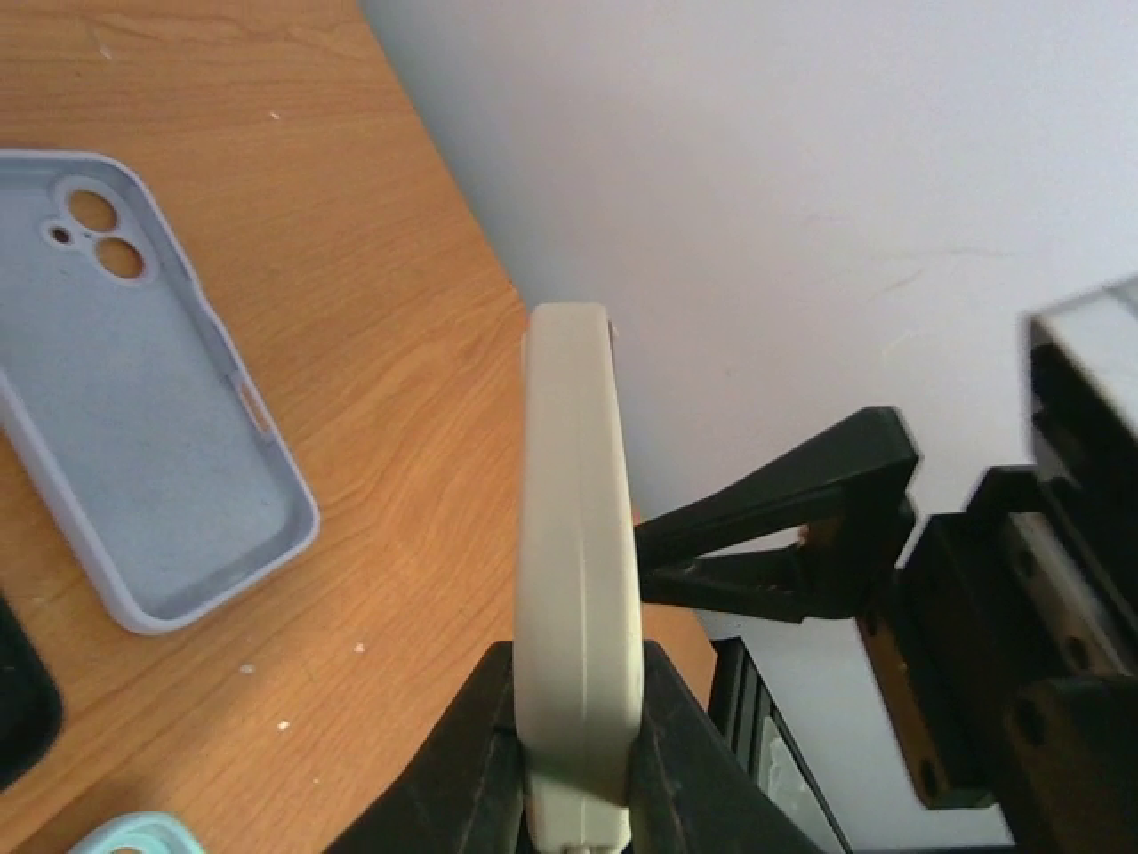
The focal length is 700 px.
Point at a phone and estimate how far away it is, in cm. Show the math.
Position in the image: (575, 534)
Edge pixels: (518, 578), (637, 578)
Size in the image = 637 - 518 = 119 px
True size ~ 1.0 cm
Depth = focal length * true size / size in the image = 700 * 1.0 / 119 = 5.9 cm
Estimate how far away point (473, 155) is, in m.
0.498
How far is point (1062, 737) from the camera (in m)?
0.114
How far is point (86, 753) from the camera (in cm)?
18.3
